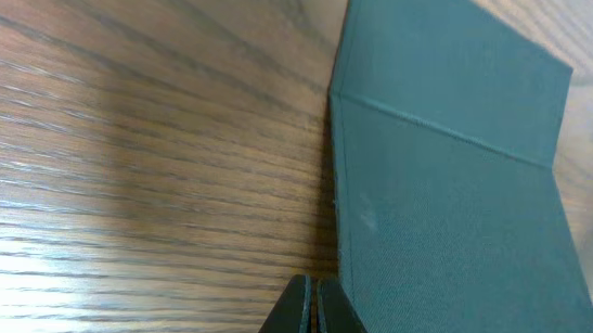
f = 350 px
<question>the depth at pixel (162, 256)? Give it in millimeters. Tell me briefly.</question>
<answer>The z-distance from the camera to pixel (162, 256) is 138 mm.</answer>
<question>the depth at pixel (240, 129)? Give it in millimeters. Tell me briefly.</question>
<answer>The z-distance from the camera to pixel (240, 129) is 147 mm.</answer>
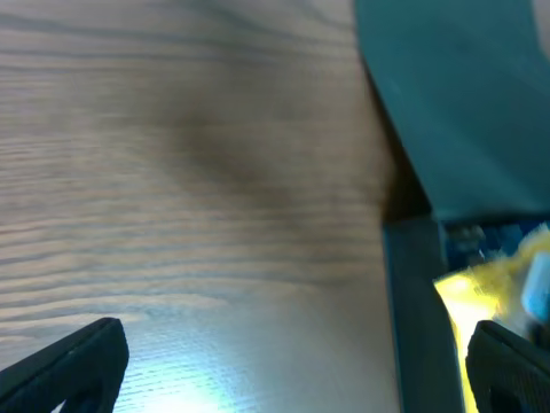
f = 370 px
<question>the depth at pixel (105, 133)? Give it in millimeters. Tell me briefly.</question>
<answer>The z-distance from the camera to pixel (105, 133) is 290 mm.</answer>
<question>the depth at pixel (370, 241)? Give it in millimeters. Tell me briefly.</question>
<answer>The z-distance from the camera to pixel (370, 241) is 314 mm.</answer>
